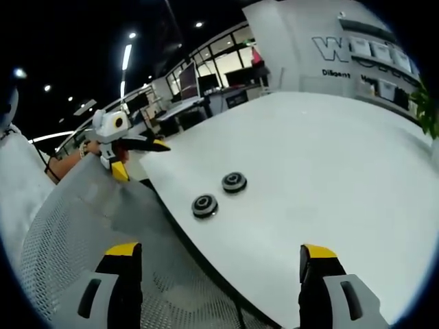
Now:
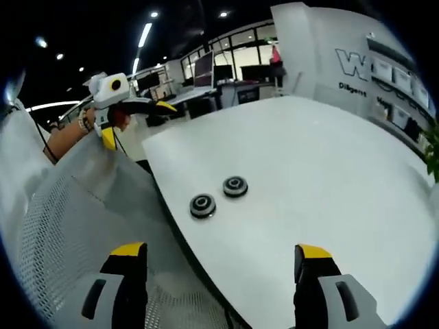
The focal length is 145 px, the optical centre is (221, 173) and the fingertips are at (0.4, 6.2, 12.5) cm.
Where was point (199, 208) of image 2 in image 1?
[200, 207]
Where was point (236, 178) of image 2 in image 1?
[233, 174]
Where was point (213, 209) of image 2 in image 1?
[214, 207]
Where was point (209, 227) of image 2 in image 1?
[213, 225]
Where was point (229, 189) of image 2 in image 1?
[228, 185]
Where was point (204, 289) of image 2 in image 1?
[218, 292]
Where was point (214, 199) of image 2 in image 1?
[215, 197]
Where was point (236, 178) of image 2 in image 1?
[234, 174]
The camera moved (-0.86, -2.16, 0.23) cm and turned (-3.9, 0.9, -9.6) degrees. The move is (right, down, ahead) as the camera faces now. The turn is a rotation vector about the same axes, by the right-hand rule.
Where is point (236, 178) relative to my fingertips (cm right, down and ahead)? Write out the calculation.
In image 1: (233, 174)
Lens distortion: small
Corrected for the turn = (233, 174) rotated by (3.9, -0.9, 9.6) degrees = (231, 166)
Parallax in y = 166 - 178 = -12 px
Pixels from centre = 166 - 173 = -7 px
Depth = (focal length × move down - pixels from centre × move ahead) / parallax = (145 × (-2.16) - (-7) × 0.23) / (-12) = (-313.2 - (-1.61)) / (-12) = -311.59 / (-12) = 26.0 cm
Right of the camera = (x - centre x) × depth / focal length = (236 - 221) × 26.0 / 145 = 2.7 cm
Down from the camera = (y - centre y) × depth / focal length = (178 - 173) × 26.0 / 145 = 0.9 cm
From the fingertips = (right, down, depth) - fingertips = (2.7, 0.9, 26.0) - (0.4, 6.2, 12.5) = (2.3, -5.3, 13.5) cm
Is that point where the fingertips would close? no
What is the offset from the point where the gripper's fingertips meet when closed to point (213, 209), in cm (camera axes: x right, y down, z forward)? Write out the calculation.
In image 1: (214, 207)
Lens distortion: small
Corrected for the turn = (214, 207) rotated by (3.9, -0.9, 9.6) degrees = (207, 195)
Parallax in y = 195 - 209 = -14 px
Pixels from centre = 195 - 173 = 22 px
Depth = (focal length × move down - pixels from centre × move ahead) / parallax = (145 × (-2.16) - 22 × 0.23) / (-14) = (-313.2 - 5.06) / (-14) = -318.26 / (-14) = 22.7 cm
Right of the camera = (x - centre x) × depth / focal length = (213 - 221) × 22.7 / 145 = -1.3 cm
Down from the camera = (y - centre y) × depth / focal length = (209 - 173) × 22.7 / 145 = 5.6 cm
From the fingertips = (right, down, depth) - fingertips = (-1.3, 5.6, 22.7) - (0.4, 6.2, 12.5) = (-1.7, -0.6, 10.2) cm
Is that point where the fingertips would close? no
